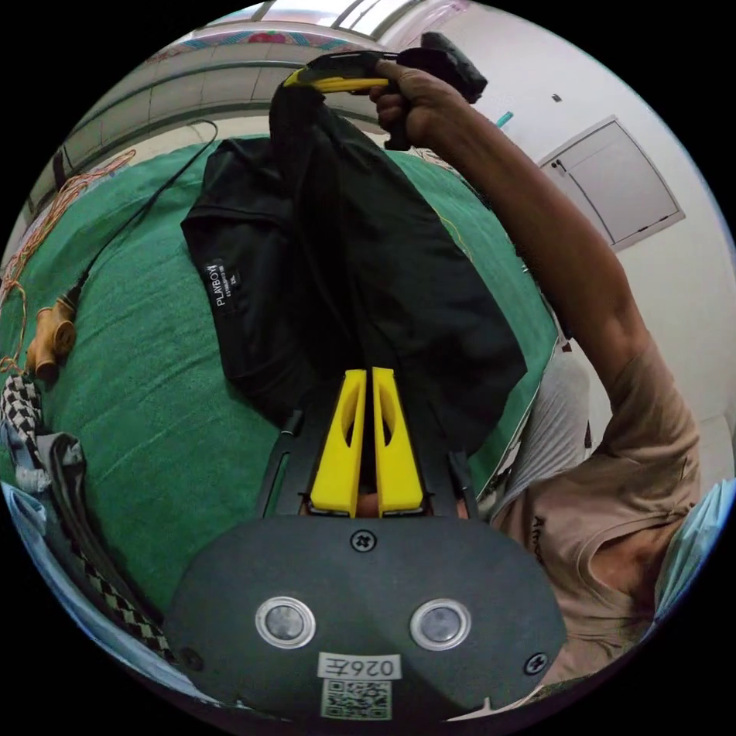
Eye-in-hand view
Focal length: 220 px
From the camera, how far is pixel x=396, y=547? 0.043 m.
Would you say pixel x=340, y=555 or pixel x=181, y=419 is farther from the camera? Pixel x=181, y=419.
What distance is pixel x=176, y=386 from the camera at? 0.163 m.
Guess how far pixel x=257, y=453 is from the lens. 0.183 m.
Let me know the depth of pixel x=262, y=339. 0.202 m.
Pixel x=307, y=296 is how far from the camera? 0.231 m.
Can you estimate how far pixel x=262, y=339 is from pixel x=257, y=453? 0.111 m.
